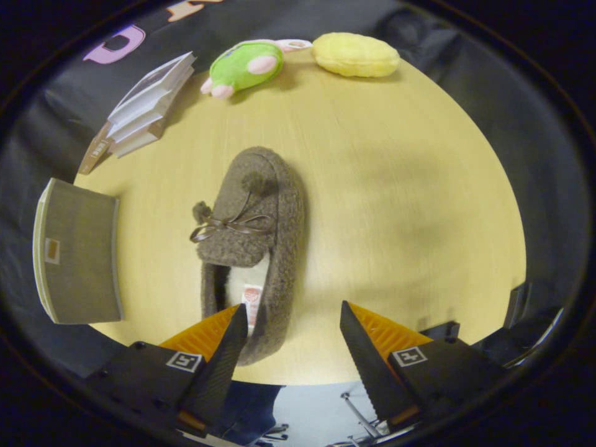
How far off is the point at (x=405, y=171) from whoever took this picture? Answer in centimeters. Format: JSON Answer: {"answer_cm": 22.9}
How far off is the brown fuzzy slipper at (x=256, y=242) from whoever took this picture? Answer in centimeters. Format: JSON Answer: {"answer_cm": 15.3}
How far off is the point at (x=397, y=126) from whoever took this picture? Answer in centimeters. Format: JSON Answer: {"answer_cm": 24.6}
